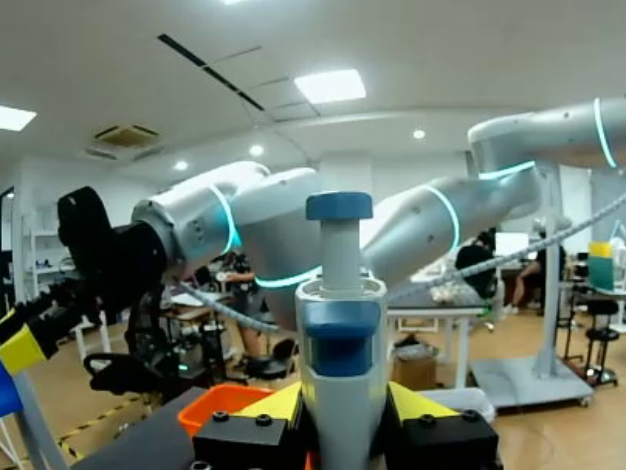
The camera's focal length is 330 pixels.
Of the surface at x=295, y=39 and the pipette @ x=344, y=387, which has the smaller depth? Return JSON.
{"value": "pipette @ x=344, y=387"}
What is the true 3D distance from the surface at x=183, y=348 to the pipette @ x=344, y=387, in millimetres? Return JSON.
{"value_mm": 2720}
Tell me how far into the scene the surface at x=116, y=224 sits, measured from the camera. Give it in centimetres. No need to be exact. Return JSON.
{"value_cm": 478}
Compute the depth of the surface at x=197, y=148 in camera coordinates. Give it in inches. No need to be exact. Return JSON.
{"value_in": 167}
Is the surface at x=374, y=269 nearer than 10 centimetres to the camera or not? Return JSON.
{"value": false}
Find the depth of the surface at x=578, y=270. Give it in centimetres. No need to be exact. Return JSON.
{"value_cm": 273}
